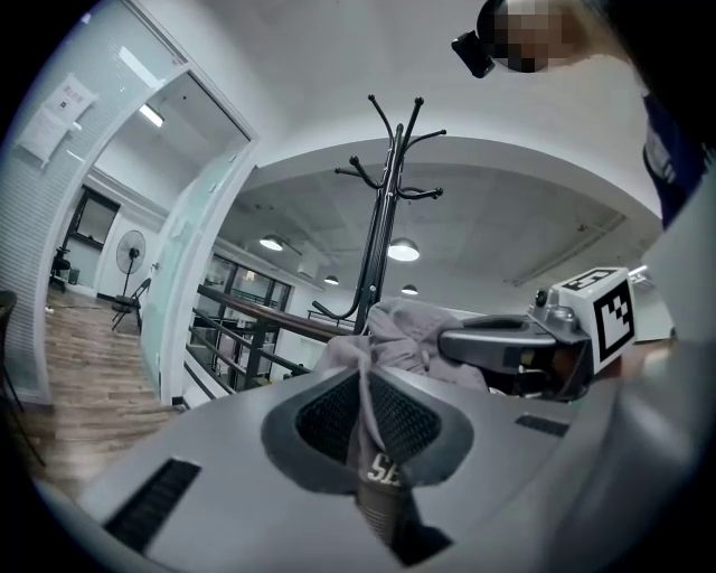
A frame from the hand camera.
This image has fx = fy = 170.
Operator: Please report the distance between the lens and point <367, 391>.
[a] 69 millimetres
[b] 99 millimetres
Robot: b
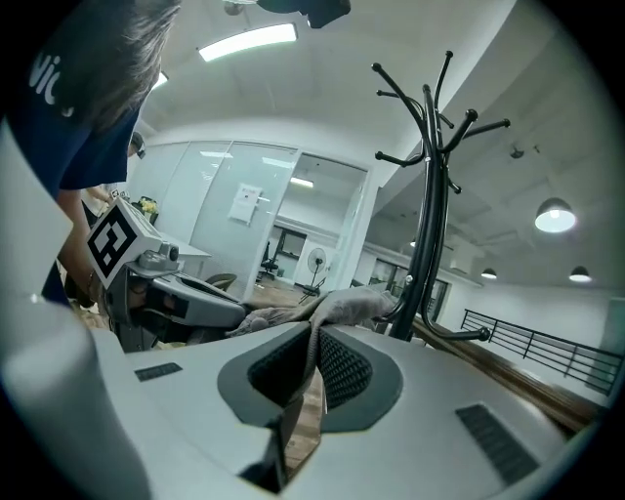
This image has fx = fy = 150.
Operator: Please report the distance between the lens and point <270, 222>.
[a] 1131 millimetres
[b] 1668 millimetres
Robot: b
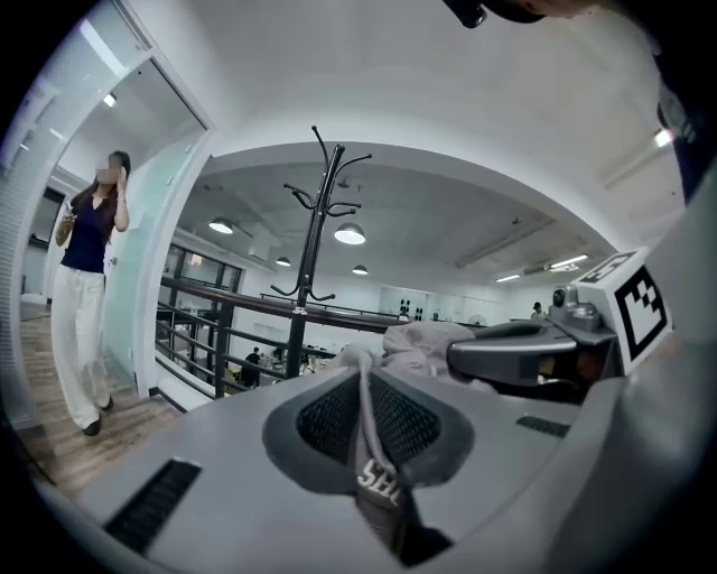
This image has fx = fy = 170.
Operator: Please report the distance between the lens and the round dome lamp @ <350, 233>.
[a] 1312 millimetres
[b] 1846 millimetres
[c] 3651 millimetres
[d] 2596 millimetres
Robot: d
